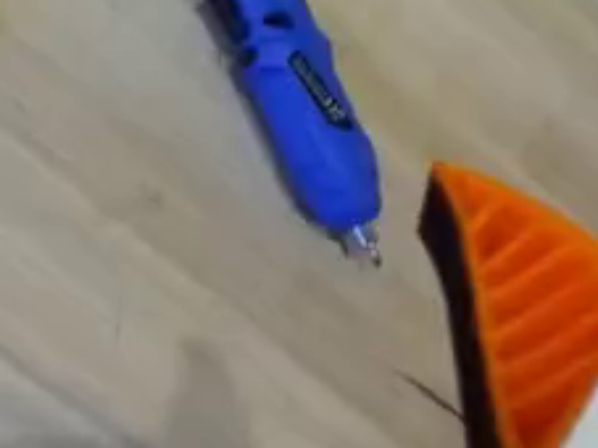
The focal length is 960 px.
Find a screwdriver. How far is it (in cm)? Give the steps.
Position in the image: (275, 61)
Edge pixels: (239, 90), (331, 50)
Apparent size = √((331 - 239)² + (90 - 50)²) = 100 px
True size ≈ 5.2 cm
Distance = focal length × true size / apparent size = 960 × 5.2 / 100 = 49.9 cm
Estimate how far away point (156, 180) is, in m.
0.502
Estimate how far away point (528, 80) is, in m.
0.594
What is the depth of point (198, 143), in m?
0.514
